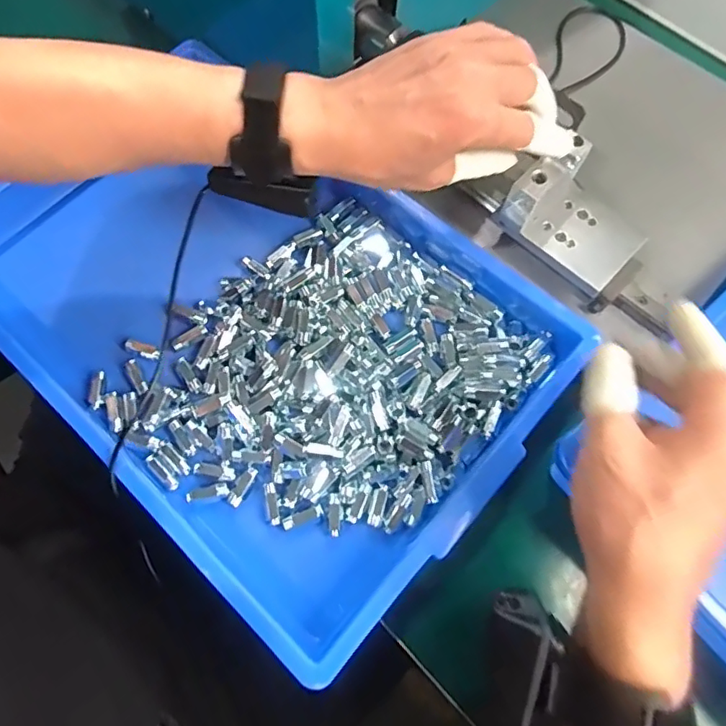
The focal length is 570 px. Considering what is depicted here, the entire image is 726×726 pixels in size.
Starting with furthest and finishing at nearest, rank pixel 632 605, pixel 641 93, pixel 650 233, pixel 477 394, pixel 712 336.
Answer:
pixel 641 93, pixel 650 233, pixel 477 394, pixel 712 336, pixel 632 605

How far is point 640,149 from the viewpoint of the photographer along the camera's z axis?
1.565 feet

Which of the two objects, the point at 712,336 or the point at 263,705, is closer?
the point at 712,336

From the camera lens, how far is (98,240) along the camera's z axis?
1.507 ft

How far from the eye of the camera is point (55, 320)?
0.432 m

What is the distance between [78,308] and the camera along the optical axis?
0.432 metres

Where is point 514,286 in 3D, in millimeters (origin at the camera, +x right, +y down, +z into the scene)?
(108, -56, 412)

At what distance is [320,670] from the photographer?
0.323 m

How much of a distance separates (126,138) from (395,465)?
0.866ft

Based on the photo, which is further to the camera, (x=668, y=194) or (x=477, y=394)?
(x=668, y=194)

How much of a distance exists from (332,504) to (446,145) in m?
0.237

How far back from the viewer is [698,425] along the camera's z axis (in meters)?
0.279

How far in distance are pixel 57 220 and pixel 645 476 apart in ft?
1.509

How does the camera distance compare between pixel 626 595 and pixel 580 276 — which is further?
pixel 580 276

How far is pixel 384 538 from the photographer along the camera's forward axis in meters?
0.384

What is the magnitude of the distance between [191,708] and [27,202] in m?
0.438

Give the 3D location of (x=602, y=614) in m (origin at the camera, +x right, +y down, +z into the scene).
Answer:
(0.110, 0.116, 0.276)

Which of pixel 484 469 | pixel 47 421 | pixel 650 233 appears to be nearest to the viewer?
pixel 484 469

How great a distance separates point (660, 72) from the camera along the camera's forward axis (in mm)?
504

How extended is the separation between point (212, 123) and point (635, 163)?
0.352 metres

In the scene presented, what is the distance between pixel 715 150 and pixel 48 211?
1.829 feet

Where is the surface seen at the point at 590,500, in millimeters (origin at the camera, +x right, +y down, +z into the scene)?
(107, 65, 278)

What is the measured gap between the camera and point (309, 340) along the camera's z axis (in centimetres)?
41.3
